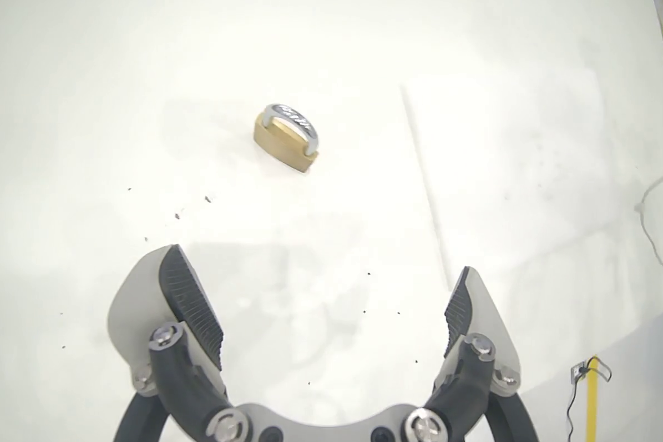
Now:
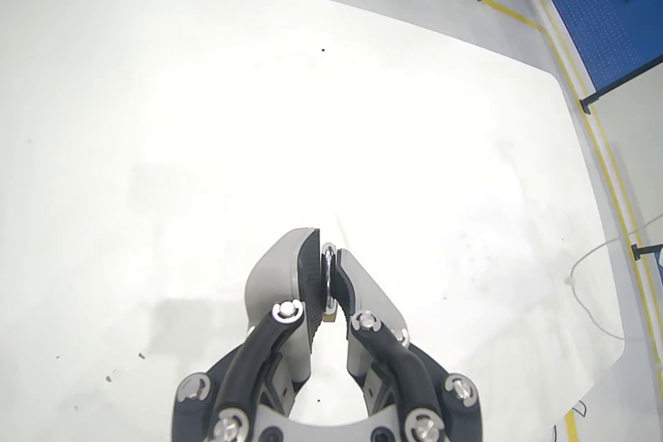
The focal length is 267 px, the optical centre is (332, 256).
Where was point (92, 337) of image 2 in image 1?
[162, 176]
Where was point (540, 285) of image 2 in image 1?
[606, 209]
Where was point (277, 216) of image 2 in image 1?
[340, 80]
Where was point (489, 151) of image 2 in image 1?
[573, 49]
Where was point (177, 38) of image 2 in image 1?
out of view
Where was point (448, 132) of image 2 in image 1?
[531, 18]
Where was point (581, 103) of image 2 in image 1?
out of view
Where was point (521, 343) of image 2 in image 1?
[576, 264]
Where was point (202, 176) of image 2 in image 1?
[267, 26]
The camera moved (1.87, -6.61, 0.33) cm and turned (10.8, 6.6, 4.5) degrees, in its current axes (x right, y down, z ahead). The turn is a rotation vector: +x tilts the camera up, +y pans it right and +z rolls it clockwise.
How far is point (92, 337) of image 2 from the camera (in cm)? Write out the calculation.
Same point in image 1: (162, 176)
Lens distortion: too large to triangulate
Depth by eye: about 16.9 cm
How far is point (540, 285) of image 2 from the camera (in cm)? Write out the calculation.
Same point in image 1: (606, 209)
Lens distortion: too large to triangulate
Depth by eye: about 38.1 cm
